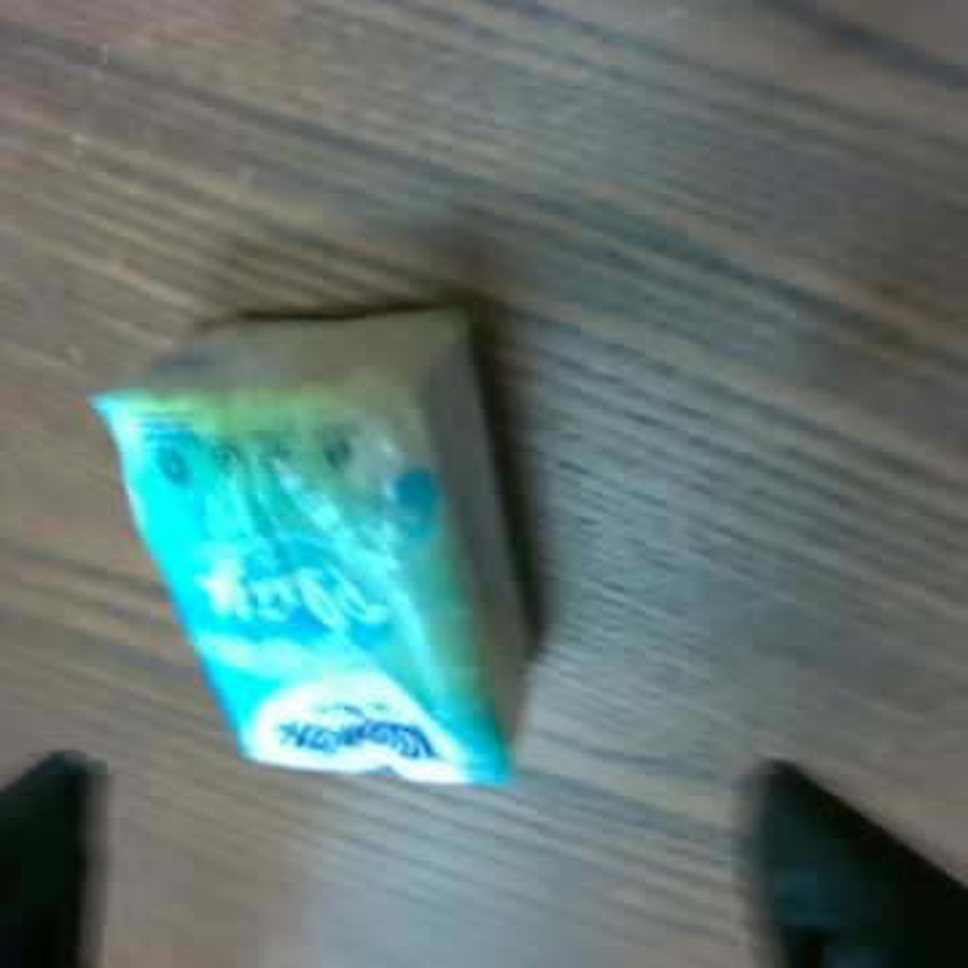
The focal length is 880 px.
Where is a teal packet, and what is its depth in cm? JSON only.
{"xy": [299, 431], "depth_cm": 11.1}
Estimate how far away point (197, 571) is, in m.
0.128
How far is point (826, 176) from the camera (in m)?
0.104
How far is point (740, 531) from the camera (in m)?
0.132
